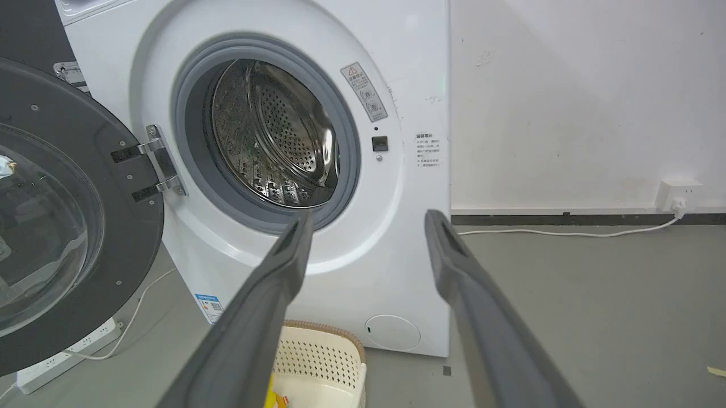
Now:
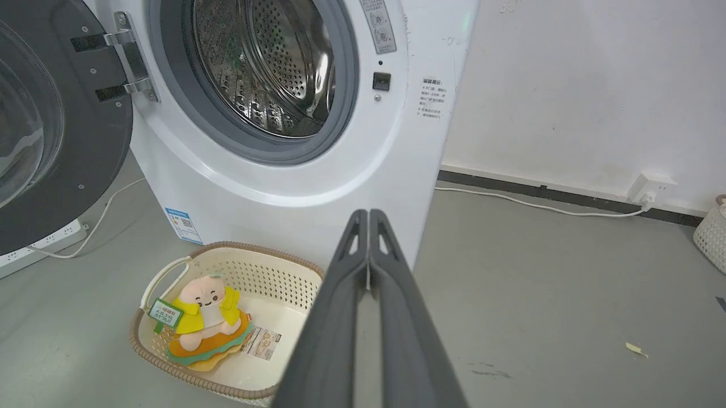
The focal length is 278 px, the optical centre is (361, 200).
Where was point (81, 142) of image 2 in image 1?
[119, 241]
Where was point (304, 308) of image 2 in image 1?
[342, 383]
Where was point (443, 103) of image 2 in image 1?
[439, 152]
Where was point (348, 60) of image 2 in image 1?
[348, 131]
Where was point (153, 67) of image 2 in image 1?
[181, 165]
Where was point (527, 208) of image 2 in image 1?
[555, 238]
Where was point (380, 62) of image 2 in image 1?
[375, 128]
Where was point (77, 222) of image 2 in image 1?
[112, 320]
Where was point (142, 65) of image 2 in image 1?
[170, 166]
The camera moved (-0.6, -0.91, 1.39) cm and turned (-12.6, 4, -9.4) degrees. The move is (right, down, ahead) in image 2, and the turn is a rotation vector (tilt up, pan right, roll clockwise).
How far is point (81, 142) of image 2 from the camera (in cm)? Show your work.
Match in image 1: (119, 241)
Lens distortion: too large to triangulate
Estimated depth ≈ 41.6 cm
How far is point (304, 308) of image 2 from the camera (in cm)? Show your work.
Match in image 1: (342, 383)
Lens distortion: small
Corrected for the turn = (342, 383) rotated by (12.6, -4, 9.4) degrees = (303, 301)
Shift in y = 301 - 308 = -7 px, too small to triangulate
Estimated depth ≈ 59.9 cm
